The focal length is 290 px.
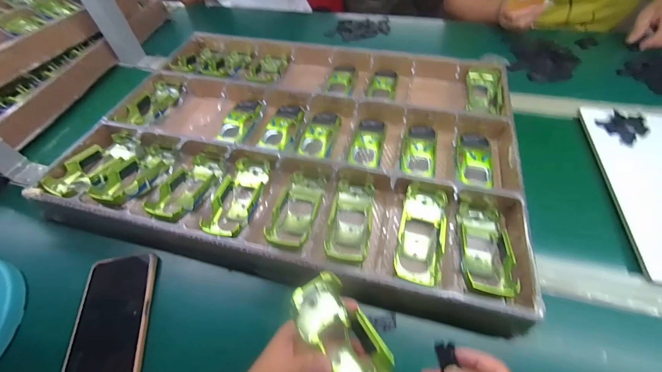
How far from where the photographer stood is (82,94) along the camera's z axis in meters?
0.61

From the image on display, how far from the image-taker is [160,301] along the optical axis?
357 millimetres

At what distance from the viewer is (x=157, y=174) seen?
439 mm

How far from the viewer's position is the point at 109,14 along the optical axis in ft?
1.94

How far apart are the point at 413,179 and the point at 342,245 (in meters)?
0.13

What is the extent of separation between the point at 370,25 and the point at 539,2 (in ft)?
1.19

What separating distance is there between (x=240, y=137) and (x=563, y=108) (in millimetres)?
583

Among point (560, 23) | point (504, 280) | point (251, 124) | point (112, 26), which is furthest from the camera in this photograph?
point (560, 23)

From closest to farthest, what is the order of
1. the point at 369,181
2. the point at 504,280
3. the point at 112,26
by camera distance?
the point at 504,280 → the point at 369,181 → the point at 112,26

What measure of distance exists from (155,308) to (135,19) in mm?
698

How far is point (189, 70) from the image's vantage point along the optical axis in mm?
568

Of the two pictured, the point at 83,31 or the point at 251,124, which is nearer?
the point at 251,124

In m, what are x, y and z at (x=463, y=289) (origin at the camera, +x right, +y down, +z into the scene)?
(0.146, 0.114, 0.321)

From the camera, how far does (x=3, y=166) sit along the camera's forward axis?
45.1 cm

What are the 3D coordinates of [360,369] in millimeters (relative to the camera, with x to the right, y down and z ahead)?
(26, 163, 259)

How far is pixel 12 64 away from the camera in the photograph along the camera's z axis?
56.3 centimetres

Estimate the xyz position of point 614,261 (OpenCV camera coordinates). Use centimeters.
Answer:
(37.9, 10.1, 39.1)

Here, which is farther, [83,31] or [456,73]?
[83,31]

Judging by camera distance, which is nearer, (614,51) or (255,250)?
(255,250)

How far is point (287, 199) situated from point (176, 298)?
0.18 meters

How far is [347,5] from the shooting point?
1691 mm

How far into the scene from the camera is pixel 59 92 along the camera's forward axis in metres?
0.57

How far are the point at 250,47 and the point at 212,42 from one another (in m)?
0.10
